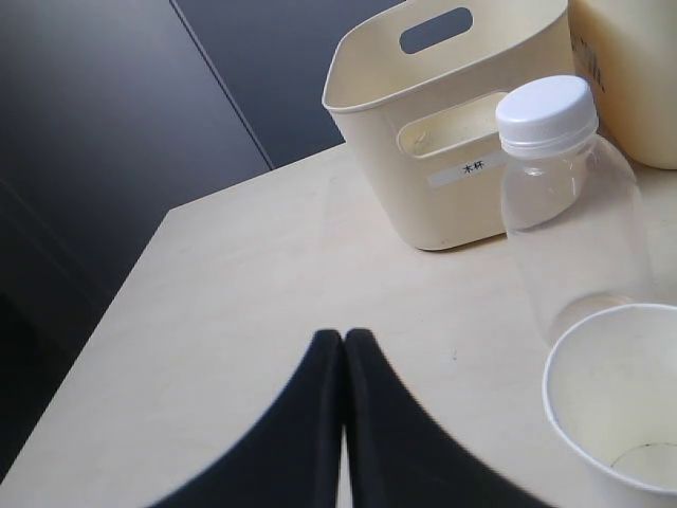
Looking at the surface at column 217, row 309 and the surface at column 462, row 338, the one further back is the surface at column 217, row 309.
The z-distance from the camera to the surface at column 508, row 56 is 315 mm.
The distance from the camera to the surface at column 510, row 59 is 316 mm.
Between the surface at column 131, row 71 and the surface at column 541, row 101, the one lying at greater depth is the surface at column 131, row 71.
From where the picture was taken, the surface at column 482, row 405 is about 301 mm away.
